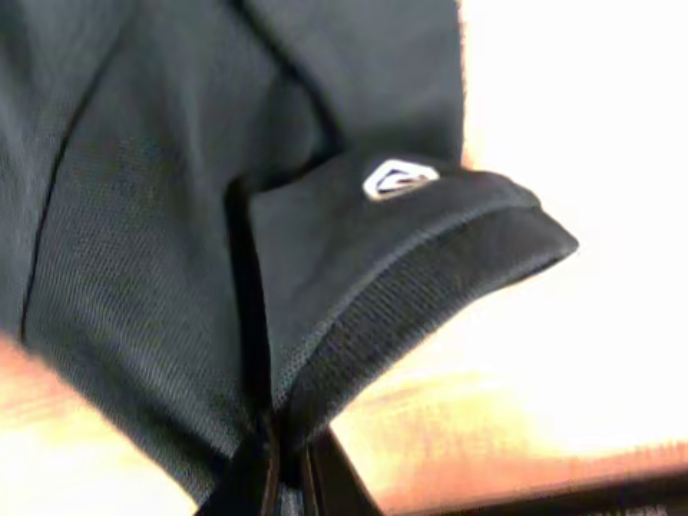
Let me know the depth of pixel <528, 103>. 5.9 inches.
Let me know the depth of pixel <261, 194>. 6.6 inches.
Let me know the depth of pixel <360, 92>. 5.8 inches.
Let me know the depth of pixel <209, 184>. 6.8 inches.
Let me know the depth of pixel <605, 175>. 6.3 inches.
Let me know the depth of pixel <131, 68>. 6.1 inches.
